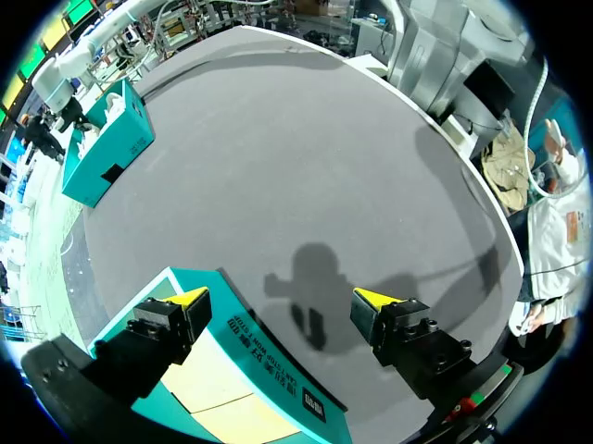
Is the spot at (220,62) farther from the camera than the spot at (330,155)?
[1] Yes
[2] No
1
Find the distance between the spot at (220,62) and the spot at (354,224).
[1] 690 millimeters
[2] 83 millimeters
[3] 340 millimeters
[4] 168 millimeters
1
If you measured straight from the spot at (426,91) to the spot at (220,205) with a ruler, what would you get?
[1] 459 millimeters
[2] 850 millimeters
2
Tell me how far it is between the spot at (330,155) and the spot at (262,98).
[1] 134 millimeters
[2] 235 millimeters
2
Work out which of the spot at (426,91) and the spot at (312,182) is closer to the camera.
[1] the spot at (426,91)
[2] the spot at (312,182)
2
